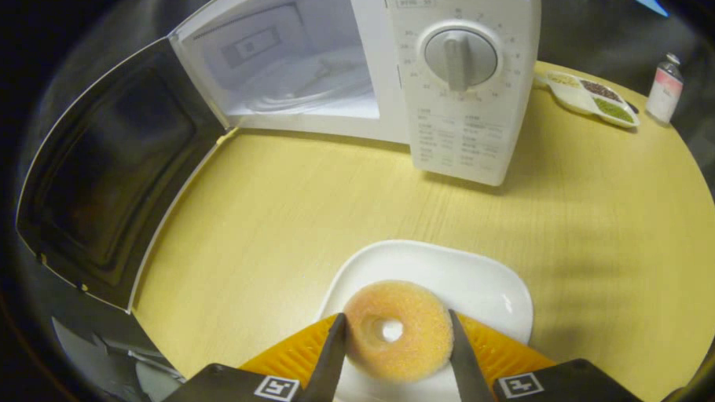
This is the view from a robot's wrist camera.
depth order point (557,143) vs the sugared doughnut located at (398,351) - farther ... Point (557,143)
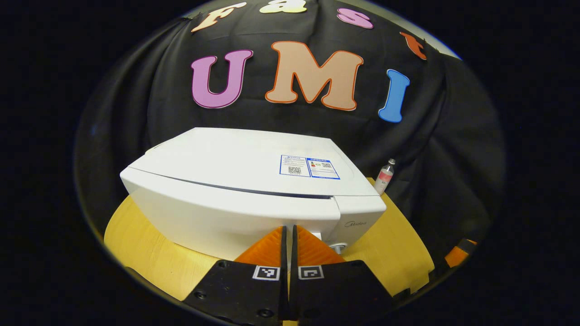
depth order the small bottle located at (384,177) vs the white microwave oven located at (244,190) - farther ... The small bottle
